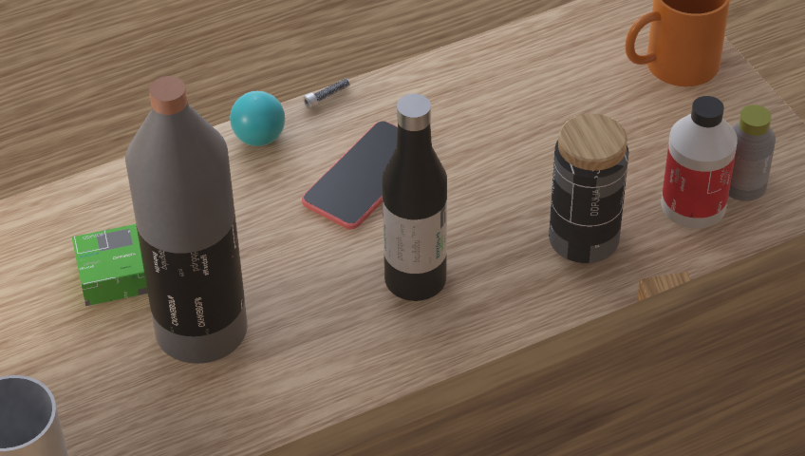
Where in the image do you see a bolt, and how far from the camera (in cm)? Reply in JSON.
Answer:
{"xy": [325, 93], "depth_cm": 199.9}

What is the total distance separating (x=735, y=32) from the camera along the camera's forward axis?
10.990 feet

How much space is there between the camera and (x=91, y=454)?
1.702 m

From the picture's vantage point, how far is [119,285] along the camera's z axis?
180.9cm

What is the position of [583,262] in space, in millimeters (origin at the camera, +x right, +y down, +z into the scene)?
(176, 34, 1841)

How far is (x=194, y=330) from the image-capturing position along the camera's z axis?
1.734 meters

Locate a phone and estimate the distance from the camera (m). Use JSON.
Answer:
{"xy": [354, 179], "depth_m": 1.918}

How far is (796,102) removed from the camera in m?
3.230

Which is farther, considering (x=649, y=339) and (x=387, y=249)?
(x=387, y=249)

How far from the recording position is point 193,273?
5.500ft

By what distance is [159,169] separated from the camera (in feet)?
5.229

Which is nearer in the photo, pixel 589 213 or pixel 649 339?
pixel 649 339

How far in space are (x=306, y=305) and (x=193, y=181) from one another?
0.259 metres

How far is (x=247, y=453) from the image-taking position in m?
1.701

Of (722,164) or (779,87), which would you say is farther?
(779,87)

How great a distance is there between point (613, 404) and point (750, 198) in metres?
0.680

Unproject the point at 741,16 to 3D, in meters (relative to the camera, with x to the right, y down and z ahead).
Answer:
(0.605, -0.376, 3.379)

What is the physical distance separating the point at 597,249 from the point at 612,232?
2.2 centimetres

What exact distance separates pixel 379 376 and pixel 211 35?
1702 mm
